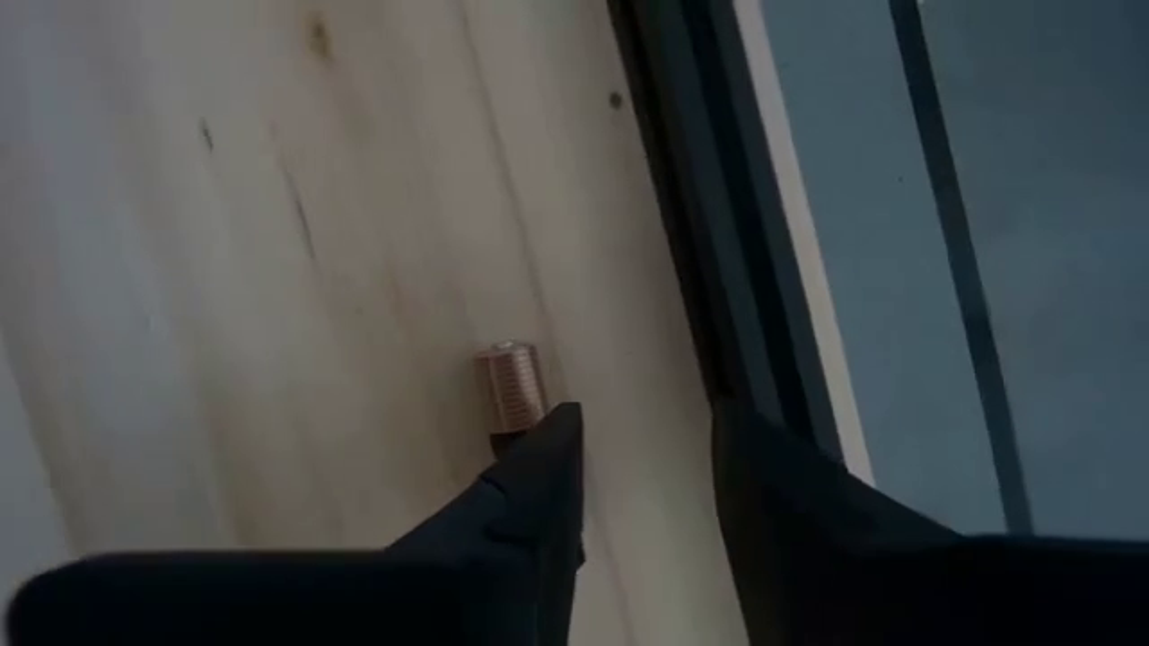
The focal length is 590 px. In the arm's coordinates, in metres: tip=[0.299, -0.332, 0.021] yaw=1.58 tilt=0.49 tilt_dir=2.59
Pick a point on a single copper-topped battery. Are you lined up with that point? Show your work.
Single copper-topped battery: pixel (512, 388)
Where the gripper would land: (595, 412)
Gap right in the picture ≈ -0.020 m
Gap up in the picture ≈ 0.006 m
Picture right, in the arm's axes = (cos(yaw), sin(yaw)) = (cos(1.58), sin(1.58)) = (-0.009, 1.000)
Picture up, in the arm's axes = (-sin(yaw), cos(yaw)) = (-1.000, -0.009)
Move = gap right · picture right + gap up · picture up = -0.020 · (-0.009, 1.000) + 0.006 · (-1.000, -0.009) = (-0.006, -0.020) m
Goal = tip + move = (0.299, -0.332) + (-0.006, -0.020) = (0.293, -0.352) m
Length of the move = √((-0.006)² + (-0.020)²) = 0.021 m
Lined up (within 0.02 m)? 0.021 ≥ 0.02, so no
